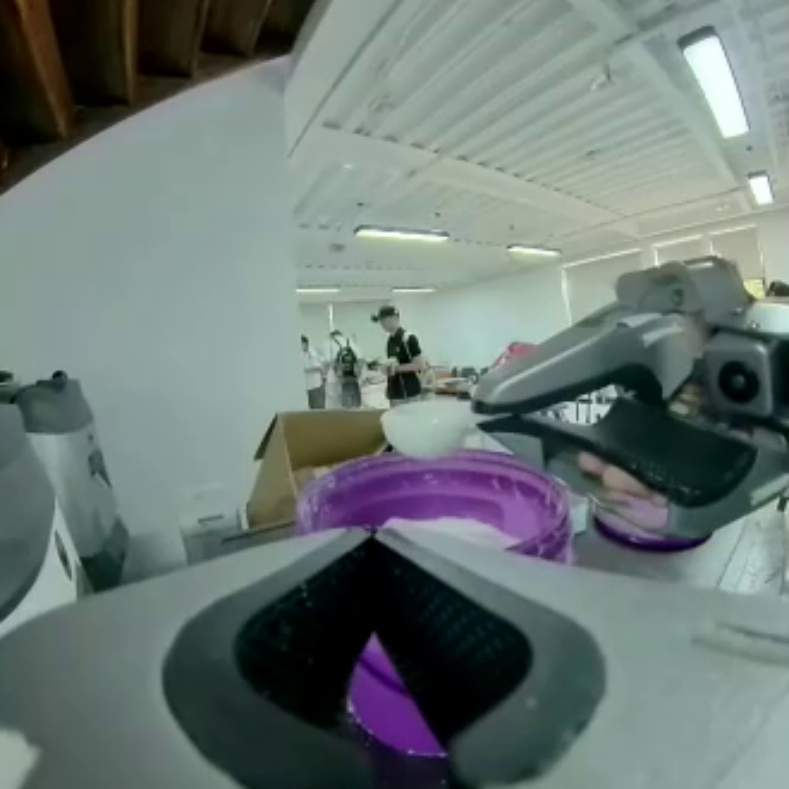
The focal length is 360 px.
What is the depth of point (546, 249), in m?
4.46
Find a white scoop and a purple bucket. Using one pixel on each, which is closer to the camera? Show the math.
White scoop: pixel (421, 429), depth ~ 17.0 cm
Purple bucket: pixel (491, 488), depth ~ 25.7 cm
Depths: 17.0 < 25.7
Answer: white scoop
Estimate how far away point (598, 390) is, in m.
0.15
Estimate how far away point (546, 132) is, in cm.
225.4
